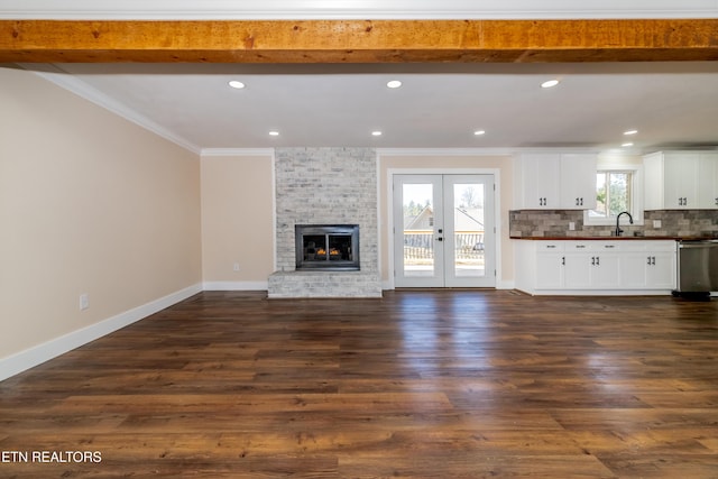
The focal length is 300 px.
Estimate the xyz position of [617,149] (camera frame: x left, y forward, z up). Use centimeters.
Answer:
(-440, 511, 153)

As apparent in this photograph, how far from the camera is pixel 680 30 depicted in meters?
1.94

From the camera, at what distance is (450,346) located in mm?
2697

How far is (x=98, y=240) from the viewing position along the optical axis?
9.73 ft

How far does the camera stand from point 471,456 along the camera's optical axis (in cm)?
141

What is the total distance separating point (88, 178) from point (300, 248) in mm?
2947

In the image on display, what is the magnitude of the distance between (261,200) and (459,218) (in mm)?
3442

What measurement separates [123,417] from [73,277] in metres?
1.73

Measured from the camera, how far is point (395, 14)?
1.92 m

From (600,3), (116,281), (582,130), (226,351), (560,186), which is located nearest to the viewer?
(600,3)

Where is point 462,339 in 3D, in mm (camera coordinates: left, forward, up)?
(-990, 2863, -953)

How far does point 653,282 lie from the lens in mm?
4570

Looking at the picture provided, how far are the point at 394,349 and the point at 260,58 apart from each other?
2.47 m

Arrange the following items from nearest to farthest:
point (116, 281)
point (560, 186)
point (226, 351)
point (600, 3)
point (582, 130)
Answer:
1. point (600, 3)
2. point (226, 351)
3. point (116, 281)
4. point (582, 130)
5. point (560, 186)

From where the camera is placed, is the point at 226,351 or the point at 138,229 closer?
the point at 226,351

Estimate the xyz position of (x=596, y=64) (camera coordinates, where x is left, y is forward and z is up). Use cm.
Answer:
(-192, 242, 141)

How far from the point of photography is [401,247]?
529cm

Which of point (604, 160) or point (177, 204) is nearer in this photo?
point (177, 204)

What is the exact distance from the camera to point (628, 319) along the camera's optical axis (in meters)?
3.48

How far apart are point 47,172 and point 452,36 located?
3309mm

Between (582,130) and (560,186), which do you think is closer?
(582,130)

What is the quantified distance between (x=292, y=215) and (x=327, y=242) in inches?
29.9

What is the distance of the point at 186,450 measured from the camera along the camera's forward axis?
145 cm
